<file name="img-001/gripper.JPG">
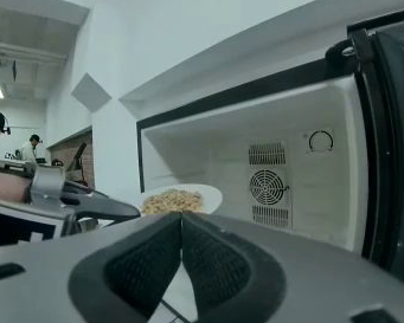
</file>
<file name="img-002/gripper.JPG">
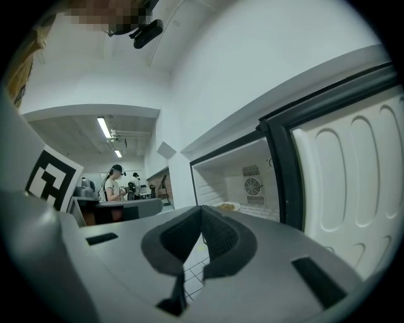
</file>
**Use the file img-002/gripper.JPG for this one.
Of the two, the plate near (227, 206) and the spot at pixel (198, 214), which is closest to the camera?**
The spot at pixel (198, 214), it seems.

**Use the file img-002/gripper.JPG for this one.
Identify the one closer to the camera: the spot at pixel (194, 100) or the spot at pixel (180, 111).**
The spot at pixel (194, 100), it seems.

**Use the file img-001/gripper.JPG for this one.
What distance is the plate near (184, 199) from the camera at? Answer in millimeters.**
The camera is 277 mm from the plate near (184, 199).

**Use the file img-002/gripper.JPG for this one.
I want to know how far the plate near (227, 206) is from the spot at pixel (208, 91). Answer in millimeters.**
About 783 mm.

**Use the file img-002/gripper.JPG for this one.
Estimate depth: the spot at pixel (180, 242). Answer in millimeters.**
Looks like 70 mm.

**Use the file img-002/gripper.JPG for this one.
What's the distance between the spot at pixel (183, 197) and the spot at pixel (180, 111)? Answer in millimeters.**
Best guess: 979 mm.

